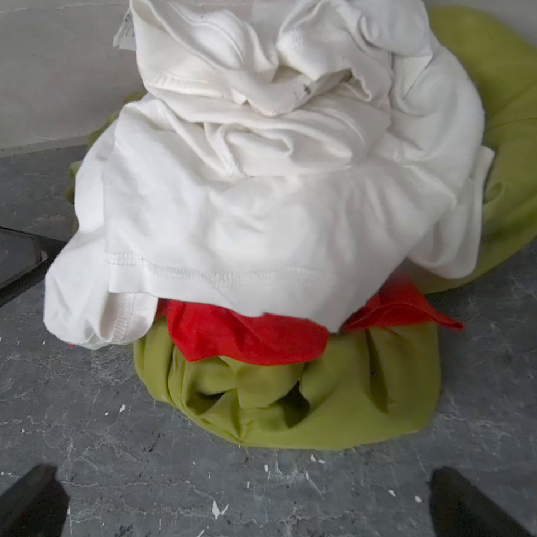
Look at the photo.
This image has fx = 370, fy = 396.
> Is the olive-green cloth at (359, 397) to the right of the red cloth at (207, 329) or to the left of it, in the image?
right
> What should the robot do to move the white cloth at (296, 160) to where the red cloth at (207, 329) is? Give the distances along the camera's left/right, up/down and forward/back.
left: 0.045 metres; down: 0.080 metres; forward: 0.037 metres
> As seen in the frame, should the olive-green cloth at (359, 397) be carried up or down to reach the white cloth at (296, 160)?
up
